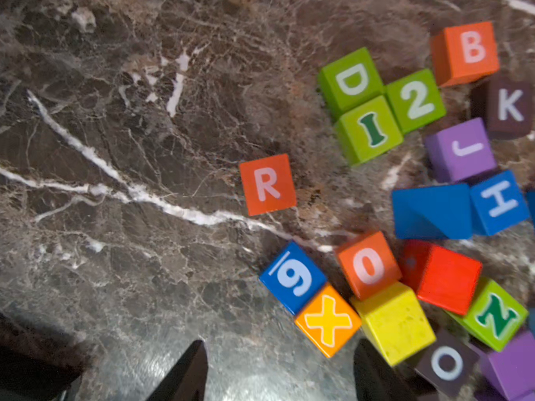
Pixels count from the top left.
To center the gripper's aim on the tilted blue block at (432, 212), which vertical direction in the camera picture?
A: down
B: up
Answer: B
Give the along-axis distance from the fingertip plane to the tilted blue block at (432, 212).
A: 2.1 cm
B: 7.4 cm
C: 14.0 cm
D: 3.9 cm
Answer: B
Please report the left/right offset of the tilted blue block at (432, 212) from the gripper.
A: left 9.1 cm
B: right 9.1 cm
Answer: B
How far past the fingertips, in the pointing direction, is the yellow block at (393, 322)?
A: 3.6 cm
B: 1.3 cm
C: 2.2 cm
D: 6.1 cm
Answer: A
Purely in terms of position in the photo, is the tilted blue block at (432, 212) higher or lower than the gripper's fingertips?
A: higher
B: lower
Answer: A
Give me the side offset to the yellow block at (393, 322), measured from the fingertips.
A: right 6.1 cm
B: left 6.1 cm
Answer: A
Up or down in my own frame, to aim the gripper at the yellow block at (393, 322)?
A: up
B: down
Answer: B
